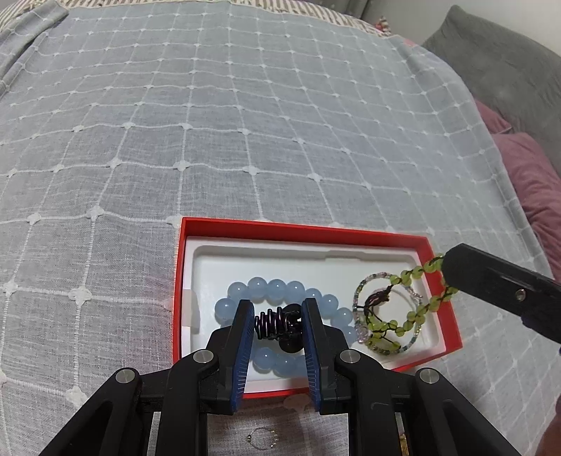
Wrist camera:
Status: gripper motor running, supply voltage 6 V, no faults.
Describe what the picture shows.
A black gripper is over a red-rimmed white box holding beaded bracelets, on a grey cloth with a white grid pattern.

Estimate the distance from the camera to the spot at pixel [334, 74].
504 mm

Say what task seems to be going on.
A gripper seems to be moving jewelry into or out of a box.

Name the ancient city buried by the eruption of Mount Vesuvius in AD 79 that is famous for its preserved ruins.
Pompeii

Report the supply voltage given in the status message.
6 V

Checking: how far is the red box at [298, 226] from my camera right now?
152 mm

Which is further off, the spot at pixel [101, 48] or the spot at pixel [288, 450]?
the spot at pixel [101, 48]

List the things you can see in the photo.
Red and white box, bracelets, ring, grey cloth, black gripper

